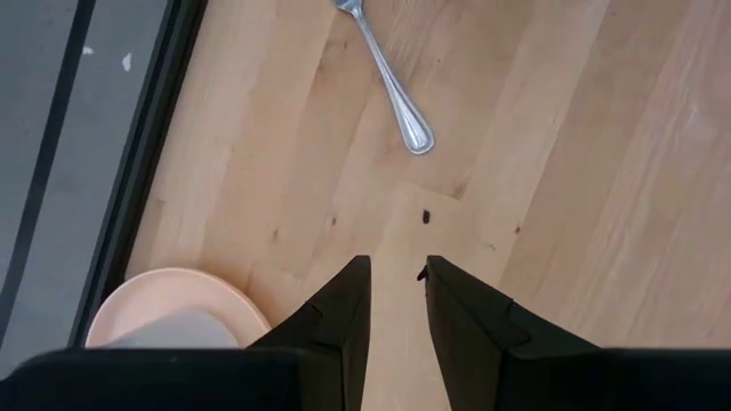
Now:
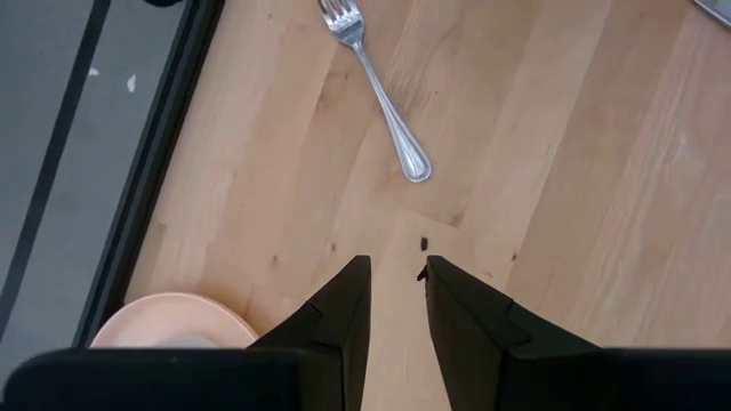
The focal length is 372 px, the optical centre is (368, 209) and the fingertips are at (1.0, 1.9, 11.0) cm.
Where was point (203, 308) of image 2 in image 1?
[204, 284]
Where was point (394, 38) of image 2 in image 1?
[395, 3]
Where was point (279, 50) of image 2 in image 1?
[275, 19]
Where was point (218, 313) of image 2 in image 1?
[220, 288]
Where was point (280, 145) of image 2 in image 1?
[278, 118]
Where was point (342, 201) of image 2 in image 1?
[342, 174]
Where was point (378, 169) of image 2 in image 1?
[379, 140]
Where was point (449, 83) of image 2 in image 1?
[452, 50]
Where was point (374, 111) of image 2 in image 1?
[375, 79]
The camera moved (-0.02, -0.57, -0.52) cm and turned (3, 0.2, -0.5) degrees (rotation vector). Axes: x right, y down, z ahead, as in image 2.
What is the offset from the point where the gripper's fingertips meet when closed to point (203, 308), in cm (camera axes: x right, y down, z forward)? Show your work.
Same point in image 1: (204, 284)
Lens distortion: small
Corrected for the turn = (204, 284) rotated by (-3, -0.2, 0.5) degrees = (200, 303)
Parallax in y = 303 - 308 = -5 px, too small to triangulate
Estimated depth ≈ 30.5 cm
Right of the camera = (x - centre x) · depth / focal length = (203 - 368) · 30.5 / 372 = -13.5 cm
Down from the camera = (y - centre y) · depth / focal length = (308 - 209) · 30.5 / 372 = 8.1 cm
From the fingertips = (right, down, depth) - fingertips = (-13.5, 8.1, 30.5) - (1.0, 1.9, 11.0) = (-14.5, 6.2, 19.5) cm
Between the fingers? no
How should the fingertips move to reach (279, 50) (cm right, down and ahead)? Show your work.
Same point in image 1: (275, 19)
Lens distortion: small
Corrected for the turn = (275, 19) rotated by (-3, -0.2, 0.5) degrees = (277, 42)
Parallax in y = 42 - 50 = -8 px, too small to triangulate
Estimated depth ≈ 31.0 cm
Right of the camera = (x - centre x) · depth / focal length = (279 - 368) · 31.0 / 372 = -7.4 cm
Down from the camera = (y - centre y) · depth / focal length = (50 - 209) · 31.0 / 372 = -13.2 cm
From the fingertips = (right, down, depth) - fingertips = (-7.4, -13.2, 31.0) - (1.0, 1.9, 11.0) = (-8.4, -15.1, 20.0) cm
Between the fingers? no
